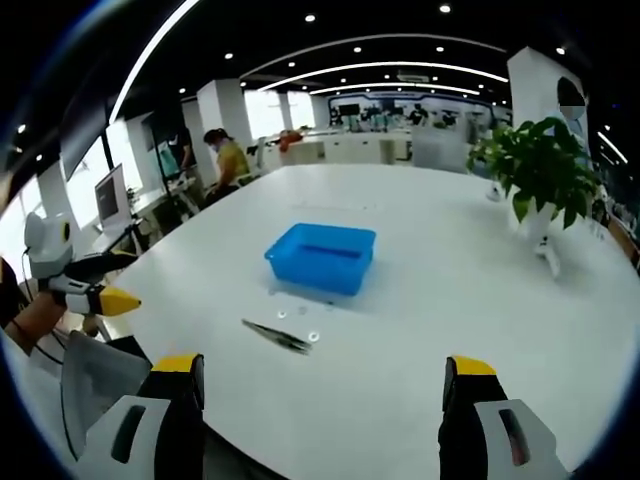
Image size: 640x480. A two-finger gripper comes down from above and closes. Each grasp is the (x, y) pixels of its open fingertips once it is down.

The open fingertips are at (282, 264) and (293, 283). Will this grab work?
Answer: No

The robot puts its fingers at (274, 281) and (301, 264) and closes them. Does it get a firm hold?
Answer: Yes

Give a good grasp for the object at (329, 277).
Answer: [[352, 265], [381, 267]]

